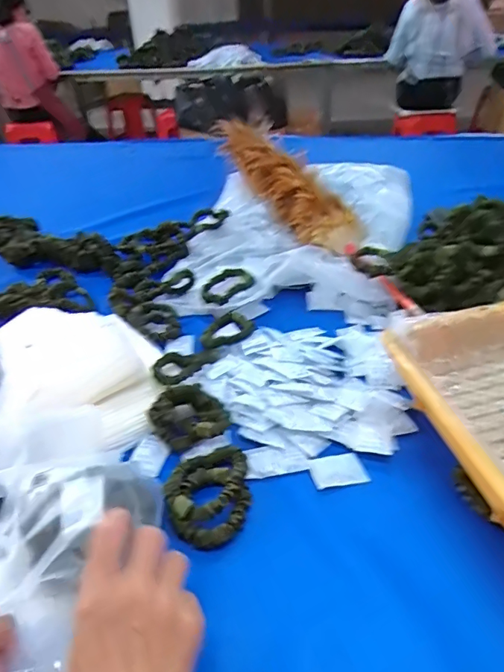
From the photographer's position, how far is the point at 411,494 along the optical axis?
0.42 meters

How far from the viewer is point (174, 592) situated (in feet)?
0.96

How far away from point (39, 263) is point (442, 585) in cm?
73.4

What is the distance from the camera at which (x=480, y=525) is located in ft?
1.29

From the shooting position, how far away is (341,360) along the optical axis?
572mm

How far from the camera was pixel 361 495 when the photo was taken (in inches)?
16.68

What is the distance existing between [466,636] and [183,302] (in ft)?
1.66

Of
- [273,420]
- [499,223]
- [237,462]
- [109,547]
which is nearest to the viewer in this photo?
[109,547]

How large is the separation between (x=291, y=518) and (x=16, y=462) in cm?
25.5

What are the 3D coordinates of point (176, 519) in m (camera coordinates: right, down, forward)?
(-0.062, 0.150, 0.391)

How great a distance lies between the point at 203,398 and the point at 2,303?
0.39 m

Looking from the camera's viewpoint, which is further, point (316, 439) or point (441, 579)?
point (316, 439)

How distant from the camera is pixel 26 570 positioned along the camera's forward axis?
0.34 metres

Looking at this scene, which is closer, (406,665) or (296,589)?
(406,665)

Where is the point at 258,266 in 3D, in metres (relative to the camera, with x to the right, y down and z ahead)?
(0.010, -0.112, 0.769)

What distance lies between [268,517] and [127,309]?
14.42 inches

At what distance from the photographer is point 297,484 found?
43.1 cm

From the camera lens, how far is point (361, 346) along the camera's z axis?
0.58 metres

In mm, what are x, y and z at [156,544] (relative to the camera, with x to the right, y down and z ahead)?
(-62, 136, 312)

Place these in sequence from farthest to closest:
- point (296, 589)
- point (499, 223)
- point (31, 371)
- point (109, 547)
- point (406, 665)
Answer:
point (499, 223) → point (31, 371) → point (296, 589) → point (406, 665) → point (109, 547)

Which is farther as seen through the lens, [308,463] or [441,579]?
[308,463]

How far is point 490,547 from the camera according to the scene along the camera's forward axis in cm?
38.1

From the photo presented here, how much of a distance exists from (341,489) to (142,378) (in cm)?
24.0
